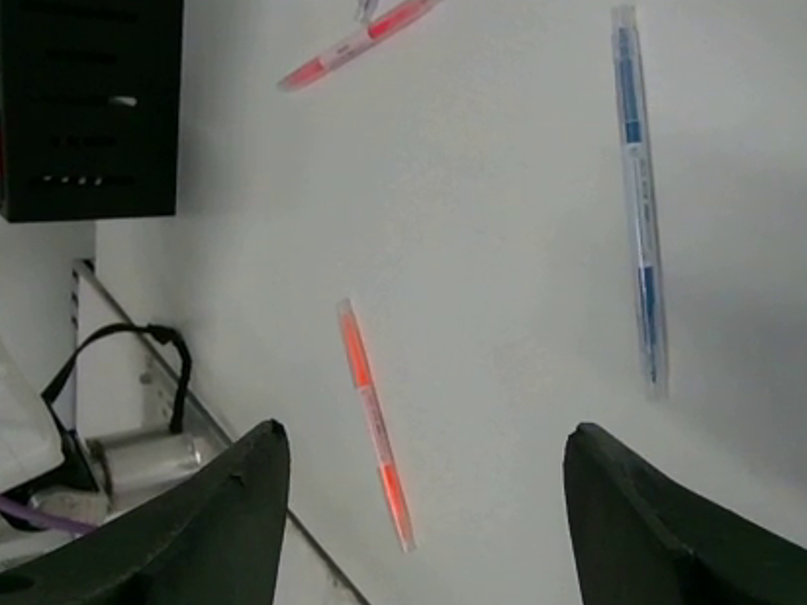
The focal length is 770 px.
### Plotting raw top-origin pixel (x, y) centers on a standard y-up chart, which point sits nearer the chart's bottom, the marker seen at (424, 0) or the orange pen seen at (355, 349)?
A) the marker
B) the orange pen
A

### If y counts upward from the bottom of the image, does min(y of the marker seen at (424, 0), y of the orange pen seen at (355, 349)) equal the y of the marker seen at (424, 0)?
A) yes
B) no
B

